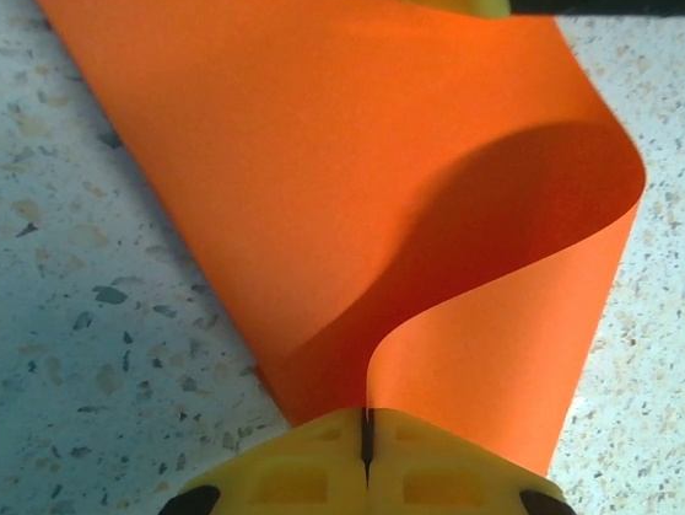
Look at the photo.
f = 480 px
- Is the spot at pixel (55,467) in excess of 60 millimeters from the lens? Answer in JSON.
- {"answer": true}
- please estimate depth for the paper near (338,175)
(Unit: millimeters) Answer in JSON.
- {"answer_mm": 93}
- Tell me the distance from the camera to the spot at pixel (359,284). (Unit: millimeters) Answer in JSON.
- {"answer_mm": 97}
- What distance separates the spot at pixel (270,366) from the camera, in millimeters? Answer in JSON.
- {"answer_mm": 93}
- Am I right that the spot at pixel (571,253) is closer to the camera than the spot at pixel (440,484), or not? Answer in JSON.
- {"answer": false}
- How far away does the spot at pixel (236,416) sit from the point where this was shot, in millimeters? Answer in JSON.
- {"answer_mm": 94}
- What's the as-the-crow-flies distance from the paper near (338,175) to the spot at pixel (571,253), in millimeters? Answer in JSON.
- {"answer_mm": 58}
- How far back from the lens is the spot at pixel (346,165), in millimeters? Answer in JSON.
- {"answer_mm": 94}
